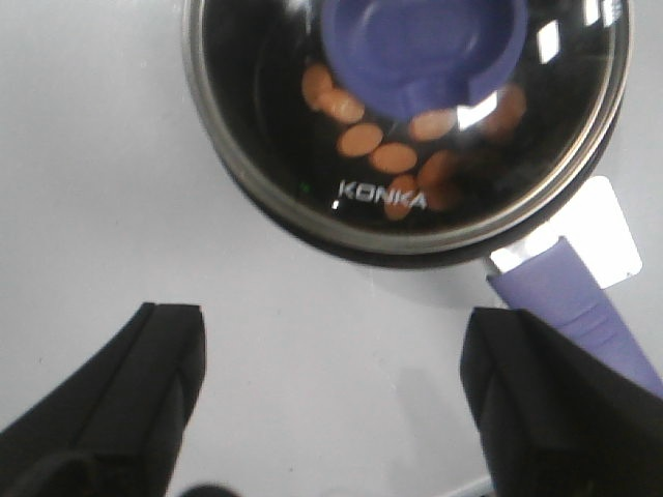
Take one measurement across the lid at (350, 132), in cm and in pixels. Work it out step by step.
Actual span ≈ 15.8 cm
Opposite edges: (210, 132), (607, 132)
Span in the image = 607 − 210 = 397 px
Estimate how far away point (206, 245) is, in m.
0.30
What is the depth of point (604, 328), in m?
0.20
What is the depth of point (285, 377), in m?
0.31
